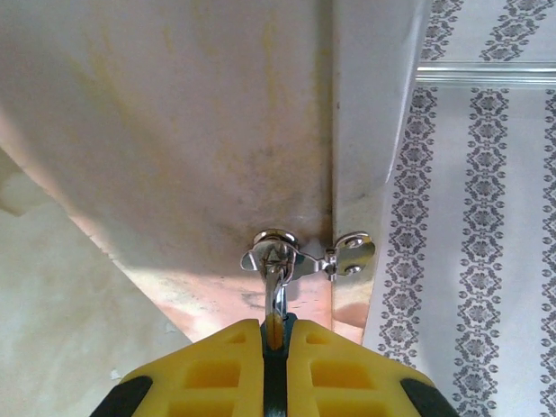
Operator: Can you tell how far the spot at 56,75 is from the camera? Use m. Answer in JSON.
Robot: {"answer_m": 0.064}
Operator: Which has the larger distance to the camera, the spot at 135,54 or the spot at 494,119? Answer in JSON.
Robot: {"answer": "spot at 494,119"}
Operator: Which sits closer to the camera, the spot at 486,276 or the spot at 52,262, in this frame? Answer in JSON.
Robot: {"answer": "spot at 52,262"}
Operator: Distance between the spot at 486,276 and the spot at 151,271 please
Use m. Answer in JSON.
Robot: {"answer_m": 0.695}
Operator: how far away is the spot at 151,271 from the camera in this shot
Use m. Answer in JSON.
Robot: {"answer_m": 0.123}
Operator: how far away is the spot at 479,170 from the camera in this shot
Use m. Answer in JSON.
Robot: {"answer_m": 0.702}
